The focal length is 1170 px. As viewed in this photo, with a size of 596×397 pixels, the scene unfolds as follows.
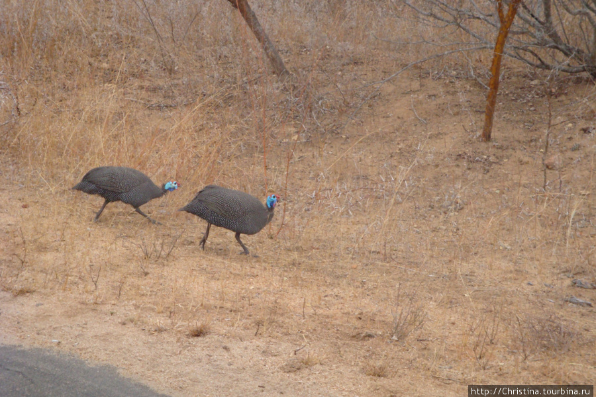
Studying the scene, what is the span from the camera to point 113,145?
41.0 ft

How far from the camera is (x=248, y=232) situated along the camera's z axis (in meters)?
9.45

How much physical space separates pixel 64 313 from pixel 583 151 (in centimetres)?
804

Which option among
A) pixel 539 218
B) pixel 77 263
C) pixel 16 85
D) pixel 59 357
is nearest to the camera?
pixel 59 357

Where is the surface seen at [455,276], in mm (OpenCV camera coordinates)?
(1266, 626, 9383)

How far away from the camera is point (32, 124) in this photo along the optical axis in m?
14.0

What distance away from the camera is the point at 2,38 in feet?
59.3

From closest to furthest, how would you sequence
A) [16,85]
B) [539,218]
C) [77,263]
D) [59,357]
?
1. [59,357]
2. [77,263]
3. [539,218]
4. [16,85]

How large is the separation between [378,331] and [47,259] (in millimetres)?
2742

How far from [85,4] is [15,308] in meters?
14.8

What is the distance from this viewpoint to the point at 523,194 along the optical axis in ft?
41.2

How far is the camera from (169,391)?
546 cm

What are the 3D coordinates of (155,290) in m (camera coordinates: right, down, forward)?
(-0.95, 0.62, 7.83)

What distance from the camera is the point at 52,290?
295 inches

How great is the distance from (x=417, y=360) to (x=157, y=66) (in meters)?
13.6

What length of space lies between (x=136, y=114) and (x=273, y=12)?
6019mm

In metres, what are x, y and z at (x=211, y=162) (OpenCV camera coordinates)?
(-0.90, -0.38, 12.18)

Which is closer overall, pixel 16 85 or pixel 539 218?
pixel 539 218

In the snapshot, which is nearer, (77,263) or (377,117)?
(77,263)

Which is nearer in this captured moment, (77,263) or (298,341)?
(298,341)

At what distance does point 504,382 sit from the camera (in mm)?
6043

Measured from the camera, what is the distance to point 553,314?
797 centimetres

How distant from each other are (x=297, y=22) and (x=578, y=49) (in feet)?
23.8
